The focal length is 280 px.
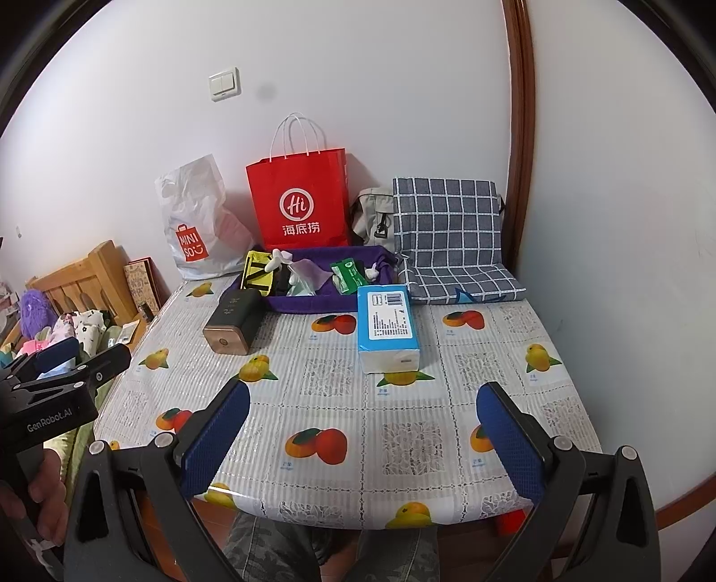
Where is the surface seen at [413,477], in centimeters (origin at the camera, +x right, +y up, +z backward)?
(6.1, -21.1, -28.5)

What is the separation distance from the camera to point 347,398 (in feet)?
1.263

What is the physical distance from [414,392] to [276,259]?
38.8 centimetres

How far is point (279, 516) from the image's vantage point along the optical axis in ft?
0.842

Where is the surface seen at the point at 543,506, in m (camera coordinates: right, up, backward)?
(0.044, -0.049, -0.043)

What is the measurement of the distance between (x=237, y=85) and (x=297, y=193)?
0.385 metres

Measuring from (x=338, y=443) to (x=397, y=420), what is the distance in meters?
0.085

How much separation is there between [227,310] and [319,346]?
0.609 ft

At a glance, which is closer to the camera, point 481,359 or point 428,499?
point 428,499

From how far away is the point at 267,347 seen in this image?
18.76 inches

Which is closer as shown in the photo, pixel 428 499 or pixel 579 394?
pixel 428 499

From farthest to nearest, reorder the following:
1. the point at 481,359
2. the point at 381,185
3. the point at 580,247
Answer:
the point at 381,185, the point at 580,247, the point at 481,359

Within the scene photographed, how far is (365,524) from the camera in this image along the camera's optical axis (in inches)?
9.89

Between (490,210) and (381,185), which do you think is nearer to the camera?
(490,210)

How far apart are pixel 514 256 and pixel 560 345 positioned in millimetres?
329

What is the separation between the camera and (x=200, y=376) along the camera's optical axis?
1.376 ft

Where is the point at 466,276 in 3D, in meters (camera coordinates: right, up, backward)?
(0.231, 0.063, -0.592)

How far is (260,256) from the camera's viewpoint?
568 millimetres

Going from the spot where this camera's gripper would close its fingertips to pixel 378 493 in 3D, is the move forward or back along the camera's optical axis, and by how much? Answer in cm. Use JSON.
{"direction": "forward", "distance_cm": 14.3}

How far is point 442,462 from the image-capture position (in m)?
0.296

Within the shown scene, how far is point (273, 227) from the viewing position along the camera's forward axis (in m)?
0.662

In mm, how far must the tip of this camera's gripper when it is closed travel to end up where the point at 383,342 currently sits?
267

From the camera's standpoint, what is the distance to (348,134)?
2.048ft

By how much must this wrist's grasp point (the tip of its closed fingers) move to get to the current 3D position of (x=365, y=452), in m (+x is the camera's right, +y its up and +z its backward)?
(0.001, -0.153, -0.189)

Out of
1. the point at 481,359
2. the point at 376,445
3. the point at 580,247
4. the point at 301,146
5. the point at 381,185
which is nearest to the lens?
the point at 376,445

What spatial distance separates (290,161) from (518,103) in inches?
24.63

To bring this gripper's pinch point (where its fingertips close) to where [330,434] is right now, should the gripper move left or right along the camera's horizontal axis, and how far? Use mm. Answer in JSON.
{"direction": "left", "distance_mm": 46}
